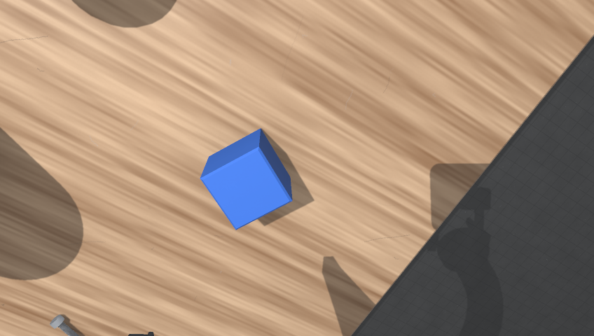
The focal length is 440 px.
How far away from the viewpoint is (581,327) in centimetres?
142.3

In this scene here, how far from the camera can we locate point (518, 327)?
1.410m

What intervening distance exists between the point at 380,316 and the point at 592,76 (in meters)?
0.888

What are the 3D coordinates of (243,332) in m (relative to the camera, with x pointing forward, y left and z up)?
(0.283, 0.034, -0.106)

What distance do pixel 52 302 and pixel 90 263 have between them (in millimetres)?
38

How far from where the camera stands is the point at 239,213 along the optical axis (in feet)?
0.706

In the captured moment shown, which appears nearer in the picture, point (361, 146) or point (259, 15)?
point (259, 15)

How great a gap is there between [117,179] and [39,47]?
0.075 metres

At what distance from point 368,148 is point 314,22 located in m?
0.072

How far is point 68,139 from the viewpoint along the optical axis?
23.0 cm

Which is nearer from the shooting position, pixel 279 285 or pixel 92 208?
pixel 92 208

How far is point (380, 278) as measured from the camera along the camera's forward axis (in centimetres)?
27.3

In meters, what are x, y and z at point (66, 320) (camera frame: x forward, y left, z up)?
(0.273, 0.143, -0.095)

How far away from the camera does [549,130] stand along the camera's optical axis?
1165mm

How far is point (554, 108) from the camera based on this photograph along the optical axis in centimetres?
114.3

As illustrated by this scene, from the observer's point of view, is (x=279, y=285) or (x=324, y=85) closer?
(x=324, y=85)

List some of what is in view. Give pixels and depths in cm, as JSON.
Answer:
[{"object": "bolt", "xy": [62, 325], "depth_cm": 26.8}, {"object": "block", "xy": [247, 179], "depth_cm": 20.9}]

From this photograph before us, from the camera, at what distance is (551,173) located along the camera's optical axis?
3.977 ft
